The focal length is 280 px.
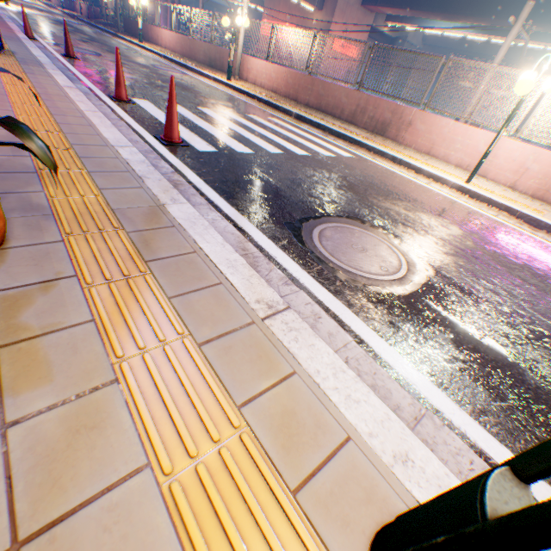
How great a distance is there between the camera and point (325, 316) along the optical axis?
1965mm

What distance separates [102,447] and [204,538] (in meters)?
0.43

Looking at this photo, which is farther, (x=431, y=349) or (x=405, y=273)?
(x=405, y=273)

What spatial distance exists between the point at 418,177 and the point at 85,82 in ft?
25.8

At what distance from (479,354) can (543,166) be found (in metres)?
7.11

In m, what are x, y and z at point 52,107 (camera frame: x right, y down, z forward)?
(-2.85, -2.15, 3.51)

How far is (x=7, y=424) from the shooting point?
0.90 meters

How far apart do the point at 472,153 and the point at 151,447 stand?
9.37 m

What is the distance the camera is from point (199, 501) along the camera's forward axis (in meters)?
0.86

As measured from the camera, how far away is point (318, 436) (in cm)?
110

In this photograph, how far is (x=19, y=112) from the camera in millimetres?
3062

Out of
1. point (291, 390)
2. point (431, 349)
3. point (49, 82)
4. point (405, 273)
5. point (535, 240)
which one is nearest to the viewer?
point (291, 390)

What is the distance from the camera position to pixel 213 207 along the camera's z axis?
112 inches

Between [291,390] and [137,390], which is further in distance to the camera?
[291,390]

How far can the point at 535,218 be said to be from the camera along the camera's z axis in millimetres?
5281

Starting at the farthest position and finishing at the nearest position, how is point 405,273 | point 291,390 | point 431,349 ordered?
1. point 405,273
2. point 431,349
3. point 291,390

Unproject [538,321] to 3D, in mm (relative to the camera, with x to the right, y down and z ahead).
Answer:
(2528, 443, 2648)

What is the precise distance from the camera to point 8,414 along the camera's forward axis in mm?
916

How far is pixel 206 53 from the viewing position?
1515 cm

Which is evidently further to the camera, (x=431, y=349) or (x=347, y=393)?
(x=431, y=349)

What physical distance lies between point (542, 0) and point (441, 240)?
3069 cm

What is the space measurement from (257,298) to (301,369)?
19.9 inches

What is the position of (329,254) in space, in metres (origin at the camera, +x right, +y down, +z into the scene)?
(0.53, -0.21, 2.70)
